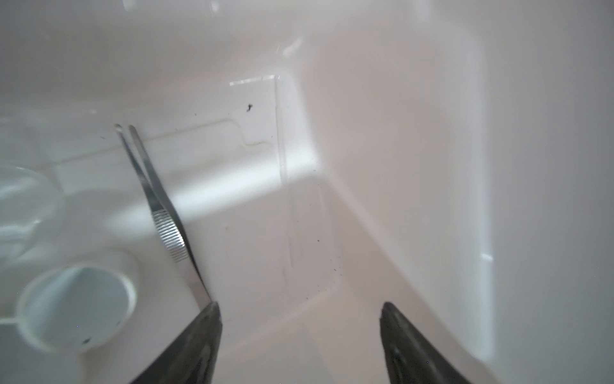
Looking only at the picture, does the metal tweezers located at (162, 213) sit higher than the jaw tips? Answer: Yes.
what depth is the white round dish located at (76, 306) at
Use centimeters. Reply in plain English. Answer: 11.0cm from the camera.
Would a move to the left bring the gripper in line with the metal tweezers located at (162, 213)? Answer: yes
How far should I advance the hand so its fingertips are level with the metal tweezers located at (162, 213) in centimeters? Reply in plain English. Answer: Around 6.2cm to go.
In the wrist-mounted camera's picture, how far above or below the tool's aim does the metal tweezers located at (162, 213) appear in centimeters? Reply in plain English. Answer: Should be 1.1cm up.
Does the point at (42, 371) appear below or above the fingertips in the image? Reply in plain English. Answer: In the image, the point at (42, 371) is below the fingertips.
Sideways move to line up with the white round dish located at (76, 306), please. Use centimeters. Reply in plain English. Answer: It's 11.3cm left.
